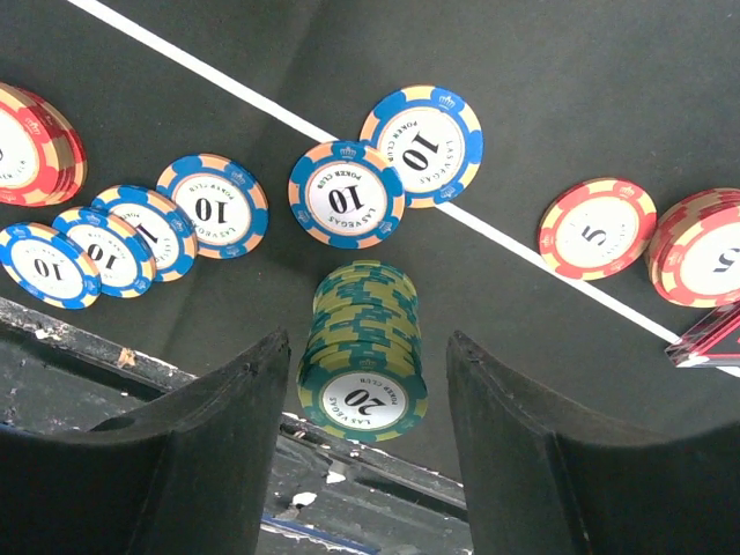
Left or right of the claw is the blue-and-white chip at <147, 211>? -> left
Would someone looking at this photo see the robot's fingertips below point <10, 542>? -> No
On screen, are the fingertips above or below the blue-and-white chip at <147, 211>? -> Below
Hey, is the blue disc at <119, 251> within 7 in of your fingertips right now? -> Yes
